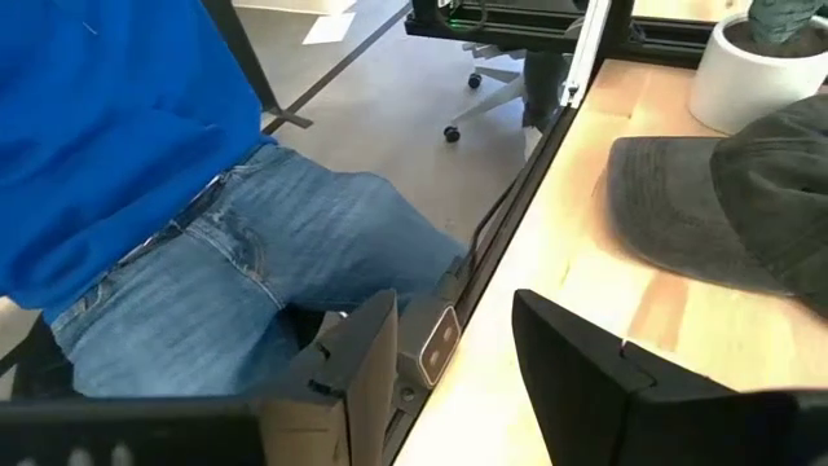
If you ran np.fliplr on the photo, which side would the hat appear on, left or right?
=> Left
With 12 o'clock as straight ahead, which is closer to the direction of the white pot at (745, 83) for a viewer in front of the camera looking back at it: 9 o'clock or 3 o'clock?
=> 9 o'clock
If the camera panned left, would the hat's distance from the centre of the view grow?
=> Yes
